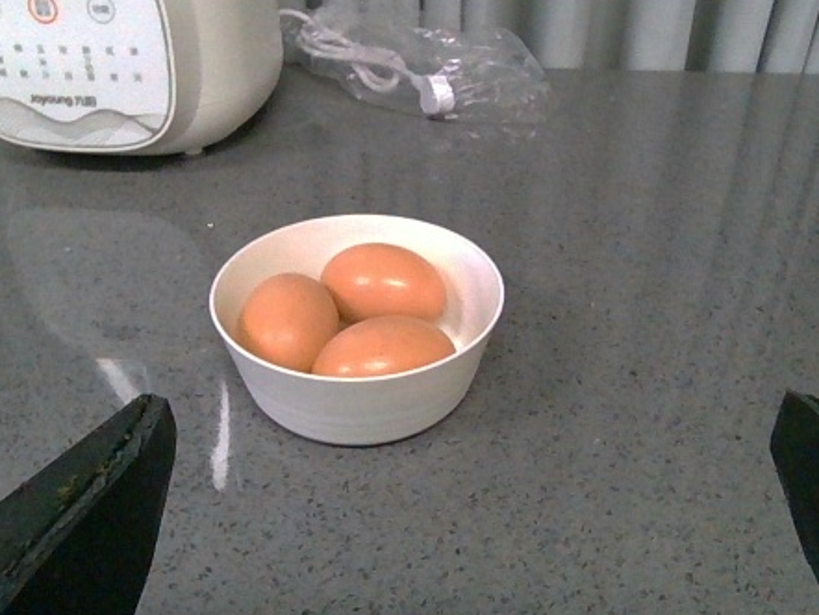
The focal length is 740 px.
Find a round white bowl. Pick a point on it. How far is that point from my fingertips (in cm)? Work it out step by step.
Where the fingertips would meet: at (457, 415), depth ≈ 10.0 cm
Round white bowl: at (327, 408), depth ≈ 26.7 cm
Forward = object depth - fingertip depth = 26.7 - 10.0 = 16.7 cm
Right of the fingertips ≈ -3.4 cm
Down from the fingertips ≈ 3.5 cm
Straight-line distance = √(forward² + right² + down²) = √(16.7² + (-3.4)² + 3.5²) = 17.4 cm
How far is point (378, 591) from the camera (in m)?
0.24
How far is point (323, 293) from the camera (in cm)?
31.4
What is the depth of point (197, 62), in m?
0.47
